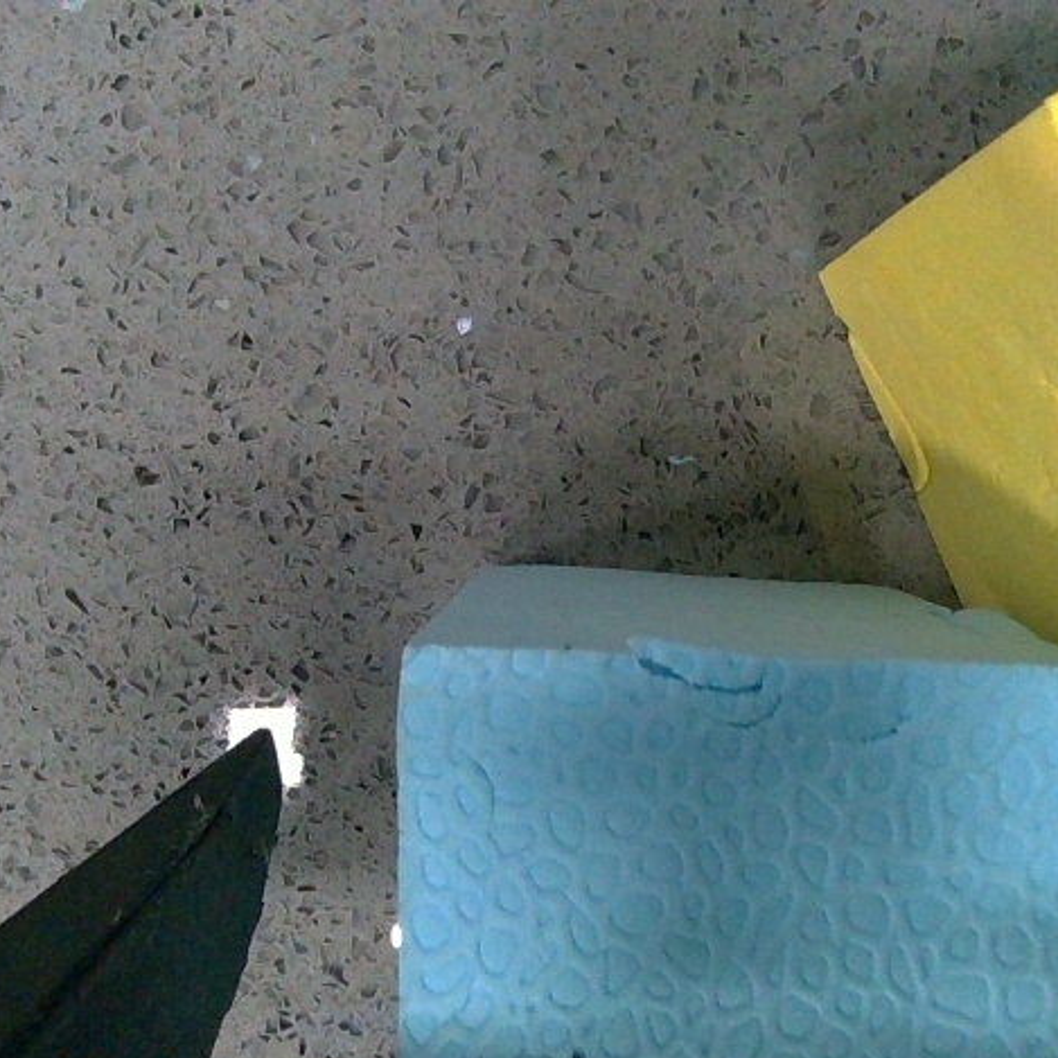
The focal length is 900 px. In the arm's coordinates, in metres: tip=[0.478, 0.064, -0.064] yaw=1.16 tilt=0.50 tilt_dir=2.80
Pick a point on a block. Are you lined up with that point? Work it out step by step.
Block: at (761, 833)
Going straight down, the gripper lands at: (629, 753)
Offset right in the image ≈ 0.009 m
Offset up in the image ≈ 0.001 m
Image right, in the arm's axes = (cos(yaw), sin(yaw)) = (cos(1.16), sin(1.16)) = (0.399, 0.917)
Image up, in the arm's axes = (-sin(yaw), cos(yaw)) = (-0.917, 0.399)
Move = offset right × image right + offset up × image up = 0.009 × (0.399, 0.917) + 0.001 × (-0.917, 0.399) = (0.003, 0.009) m
Goal = tip + move = (0.478, 0.064) + (0.003, 0.009) = (0.481, 0.073) m
Distance to move = √(0.003² + 0.009²) = 0.009 m
Lined up (within 0.02 m)? 0.009 < 0.02, so yes
